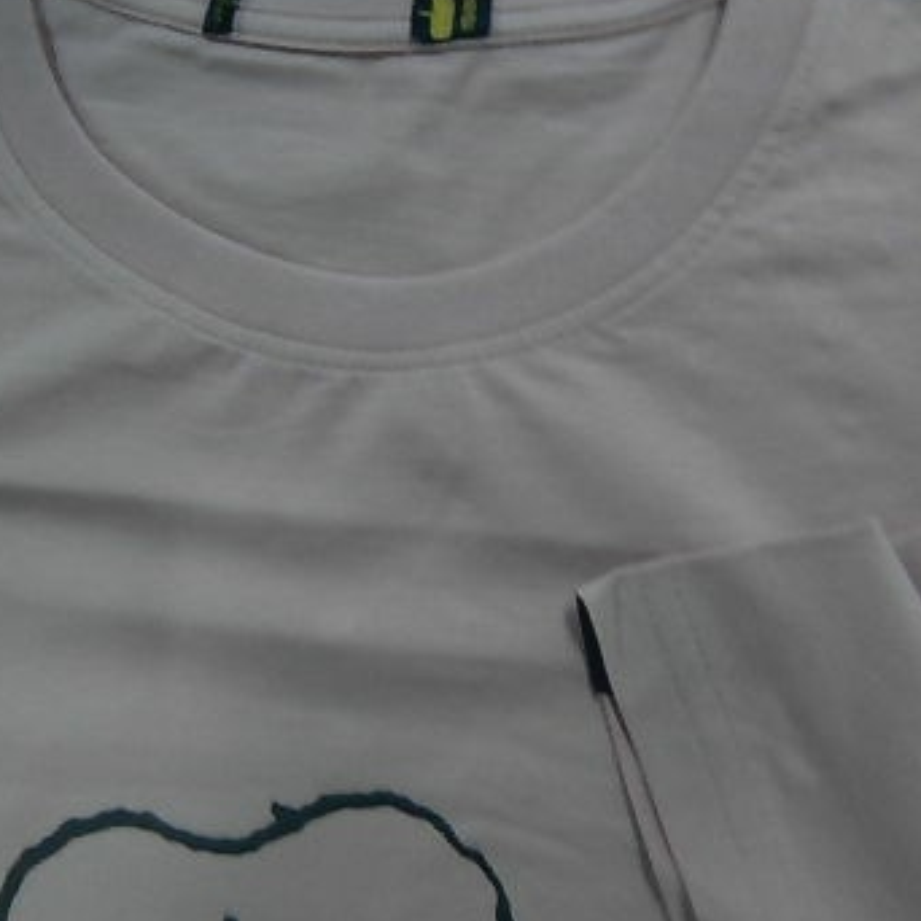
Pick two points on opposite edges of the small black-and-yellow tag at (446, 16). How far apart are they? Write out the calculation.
Actual span ≈ 1.7 cm
Edge pixels: (410, 16), (488, 16)
Apparent span = 488 - 410 = 78 px
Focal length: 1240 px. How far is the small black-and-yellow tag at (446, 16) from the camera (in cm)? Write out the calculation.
Distance from the camera = focal length * actual span / apparent span = 1240 * 1.7 / 78 = 27.0 cm
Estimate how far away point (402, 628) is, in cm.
24.3
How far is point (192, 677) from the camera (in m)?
0.25
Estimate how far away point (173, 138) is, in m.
0.27
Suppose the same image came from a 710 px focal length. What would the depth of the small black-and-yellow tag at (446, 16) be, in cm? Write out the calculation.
Distance from the camera = focal length * actual span / apparent span = 710 * 1.7 / 78 = 15.5 cm
